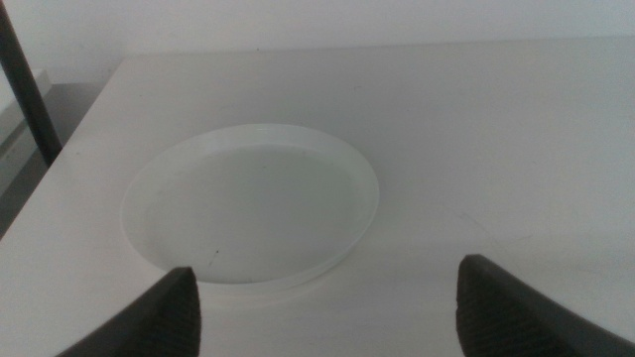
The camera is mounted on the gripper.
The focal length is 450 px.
### Is the white bowl at (252, 202) on the gripper's right or left side? Reply in plain English.
Going by the photo, left.

### please estimate depth for the white bowl at (252, 202)
Use cm. Reply in plain English.
Looks like 34.7 cm.

